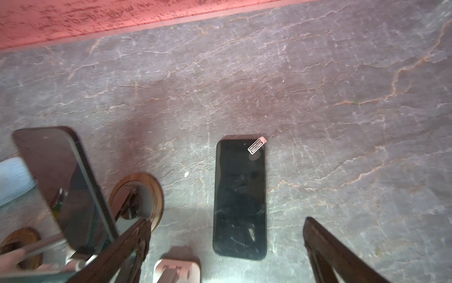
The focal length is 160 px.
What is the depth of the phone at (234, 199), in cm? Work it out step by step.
True span ~ 7.0 cm
Edges: (214, 199), (265, 199)
Apparent span = 265 - 214 = 51 px
Depth = focal length * true span / apparent span = 160 * 7.0 / 51 = 22.0 cm
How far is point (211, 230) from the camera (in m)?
0.225
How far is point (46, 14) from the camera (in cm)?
34.1
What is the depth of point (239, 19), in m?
0.299
